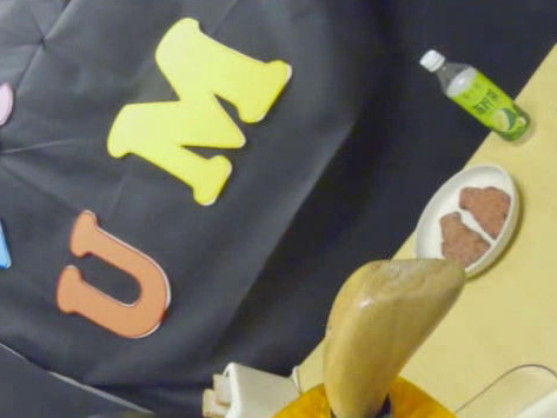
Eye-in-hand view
In this image, the depth of the green bottle at (481,99) is roughly 0.463m.
Seen from the camera, of the spot at pixel (413,330) and the spot at pixel (265,349) the further one is the spot at pixel (265,349).
Checking the spot at pixel (180,146) against the wooden spoon at (382,334), the one with less depth is the wooden spoon at (382,334).
